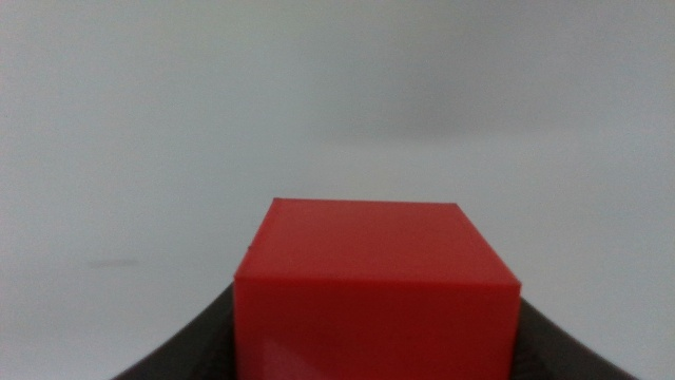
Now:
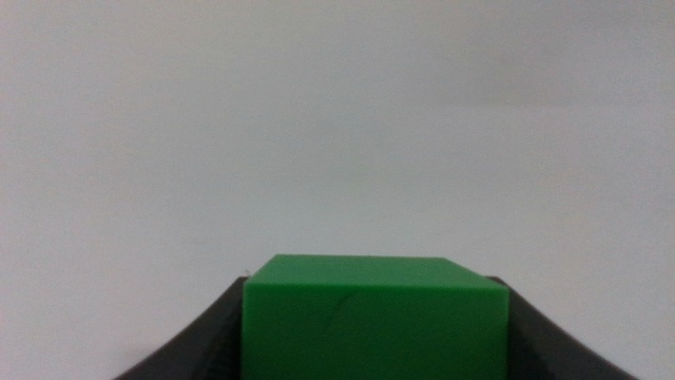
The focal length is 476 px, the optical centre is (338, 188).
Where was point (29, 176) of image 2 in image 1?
out of view
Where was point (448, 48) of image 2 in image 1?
out of view
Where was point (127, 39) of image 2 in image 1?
out of view
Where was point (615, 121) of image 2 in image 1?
out of view
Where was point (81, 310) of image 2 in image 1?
out of view
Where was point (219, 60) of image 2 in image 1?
out of view
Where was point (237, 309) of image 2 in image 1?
on the gripper
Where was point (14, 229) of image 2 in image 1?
out of view
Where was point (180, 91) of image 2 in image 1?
out of view
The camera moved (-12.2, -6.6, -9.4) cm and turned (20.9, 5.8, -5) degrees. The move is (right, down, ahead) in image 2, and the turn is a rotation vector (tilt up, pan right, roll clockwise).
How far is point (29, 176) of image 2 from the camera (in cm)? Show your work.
In image 1: out of view, so can't triangulate
Estimated depth ≈ 28.2 cm
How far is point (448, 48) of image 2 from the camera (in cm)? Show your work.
In image 1: out of view, so can't triangulate
Estimated depth ≈ 31.2 cm
